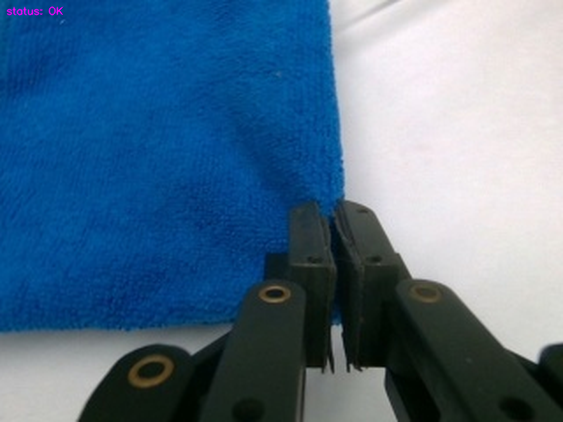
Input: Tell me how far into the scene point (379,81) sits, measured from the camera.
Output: 17.1 cm
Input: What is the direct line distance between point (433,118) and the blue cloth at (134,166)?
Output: 12.5 cm
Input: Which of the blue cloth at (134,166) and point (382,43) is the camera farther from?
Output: Point (382,43)
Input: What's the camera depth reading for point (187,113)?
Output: 16.0 cm
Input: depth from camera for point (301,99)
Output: 14.7 cm
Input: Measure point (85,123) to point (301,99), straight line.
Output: 9.1 cm
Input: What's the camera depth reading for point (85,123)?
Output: 16.0 cm
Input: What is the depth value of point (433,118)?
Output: 16.3 cm
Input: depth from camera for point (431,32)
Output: 18.3 cm
